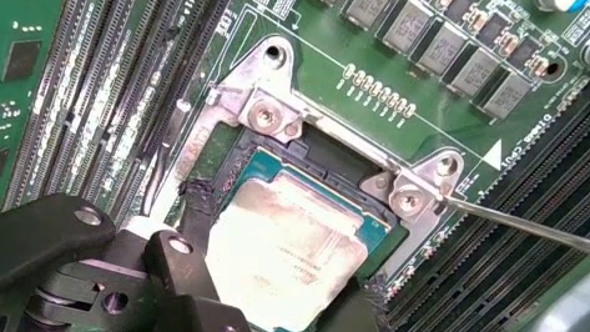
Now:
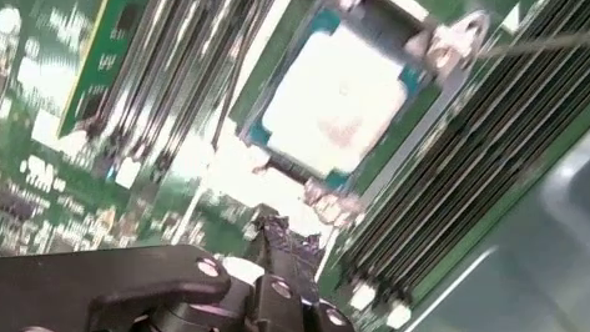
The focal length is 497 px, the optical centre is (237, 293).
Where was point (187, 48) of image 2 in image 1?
[85, 182]
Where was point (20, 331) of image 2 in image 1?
on the gripper
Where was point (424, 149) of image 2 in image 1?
[389, 294]
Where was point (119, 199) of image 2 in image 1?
out of view
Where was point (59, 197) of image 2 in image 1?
out of view
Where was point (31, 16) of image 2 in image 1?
out of view
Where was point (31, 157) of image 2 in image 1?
out of view
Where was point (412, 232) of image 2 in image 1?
out of view
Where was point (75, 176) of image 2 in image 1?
out of view
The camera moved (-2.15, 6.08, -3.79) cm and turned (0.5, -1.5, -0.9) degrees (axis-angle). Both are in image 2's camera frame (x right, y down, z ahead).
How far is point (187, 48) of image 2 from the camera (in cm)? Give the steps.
Match in image 1: (85, 182)
Lens distortion: small
Corrected for the turn = (85, 182) rotated by (-0.5, 1.5, 0.9) degrees = (101, 185)
Parallax in y = 185 - 48 = 137 px
Pixels from centre = 185 - 293 = -108 px
Depth = (focal length × move down - pixels from centre × move ahead) / parallax = (497 × 6.08 - (-108) × (-3.79)) / 137 = (3021.76 - 409.32) / 137 = 2612.44 / 137 = 19.1 cm
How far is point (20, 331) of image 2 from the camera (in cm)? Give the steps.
Match in image 1: it moves with the camera, so can't triangulate
Estimated depth ≈ 7.1 cm
